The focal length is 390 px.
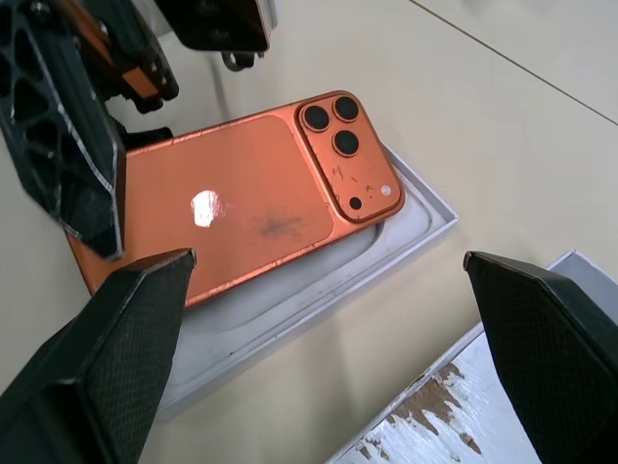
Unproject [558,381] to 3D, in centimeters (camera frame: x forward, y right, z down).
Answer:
(6.7, 4.3, 2.6)

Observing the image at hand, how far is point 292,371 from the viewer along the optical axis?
178 millimetres

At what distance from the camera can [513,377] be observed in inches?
3.15

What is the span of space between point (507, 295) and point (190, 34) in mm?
150

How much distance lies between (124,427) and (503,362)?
76 mm

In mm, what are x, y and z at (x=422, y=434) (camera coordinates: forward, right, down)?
(159, 47, 83)

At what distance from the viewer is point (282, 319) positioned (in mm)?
190

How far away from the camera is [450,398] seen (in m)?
0.166

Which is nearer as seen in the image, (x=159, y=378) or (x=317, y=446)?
(x=159, y=378)

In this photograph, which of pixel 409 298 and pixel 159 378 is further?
pixel 409 298

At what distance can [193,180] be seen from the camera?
0.565 ft

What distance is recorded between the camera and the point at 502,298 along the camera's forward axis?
0.280ft

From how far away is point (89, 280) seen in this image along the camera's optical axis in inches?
5.12

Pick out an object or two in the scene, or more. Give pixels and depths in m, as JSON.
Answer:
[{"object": "phone", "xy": [240, 193], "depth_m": 0.178}, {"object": "lid", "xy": [289, 320], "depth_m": 0.189}]

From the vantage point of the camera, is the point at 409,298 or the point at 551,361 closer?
the point at 551,361

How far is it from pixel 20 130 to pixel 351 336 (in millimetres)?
152

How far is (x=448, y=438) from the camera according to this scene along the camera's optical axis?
158 millimetres
